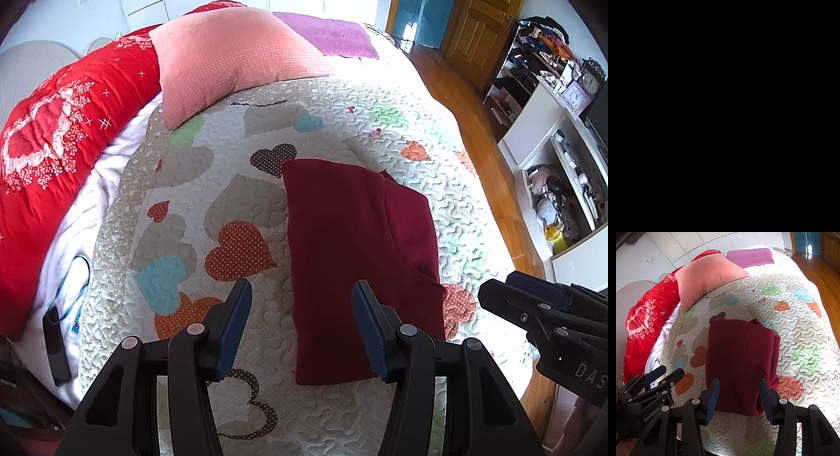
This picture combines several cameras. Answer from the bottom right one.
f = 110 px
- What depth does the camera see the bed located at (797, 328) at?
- 0.28 meters
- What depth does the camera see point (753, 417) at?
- 0.23 meters
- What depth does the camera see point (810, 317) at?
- 0.27 meters
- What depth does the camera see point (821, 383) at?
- 0.18 meters
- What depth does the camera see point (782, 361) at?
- 0.26 meters
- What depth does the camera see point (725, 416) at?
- 0.26 meters
